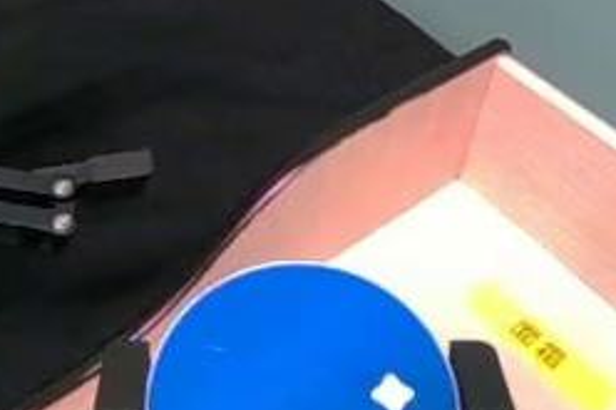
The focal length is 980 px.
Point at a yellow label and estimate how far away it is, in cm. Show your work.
Location: (577, 381)
Edge pixels: (473, 291), (607, 405)
Size in pixels = sqrt((607 - 473)**2 + (405 - 291)**2) = 176 px
True size ~ 4.8 cm
Distance = focal length * true size / size in pixels = 980 * 4.8 / 176 = 26.7 cm
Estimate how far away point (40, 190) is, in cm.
26.9
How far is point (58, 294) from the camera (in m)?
0.383
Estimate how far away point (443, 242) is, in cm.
31.0
